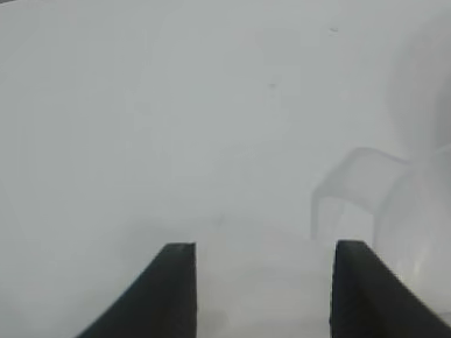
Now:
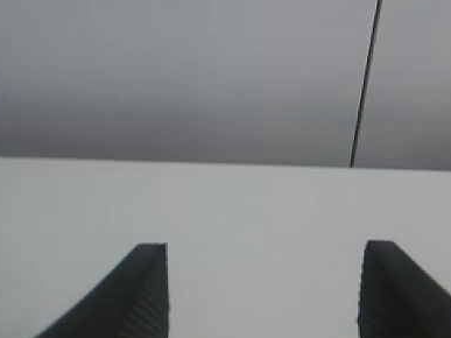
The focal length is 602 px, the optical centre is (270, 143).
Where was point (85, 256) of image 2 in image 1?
out of view
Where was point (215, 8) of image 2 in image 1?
out of view
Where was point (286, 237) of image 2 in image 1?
out of view
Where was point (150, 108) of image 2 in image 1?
out of view
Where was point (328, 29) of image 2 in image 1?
out of view
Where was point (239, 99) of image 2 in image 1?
out of view
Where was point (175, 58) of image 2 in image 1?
out of view
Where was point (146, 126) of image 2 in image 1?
out of view
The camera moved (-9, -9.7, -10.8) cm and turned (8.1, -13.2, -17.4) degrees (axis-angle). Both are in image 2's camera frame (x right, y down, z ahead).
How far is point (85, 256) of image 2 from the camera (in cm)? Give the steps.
In image 1: out of view, so can't triangulate
Depth ≈ 44.0 cm
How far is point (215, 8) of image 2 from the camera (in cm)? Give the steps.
In image 1: out of view, so can't triangulate
Depth ≈ 52.2 cm
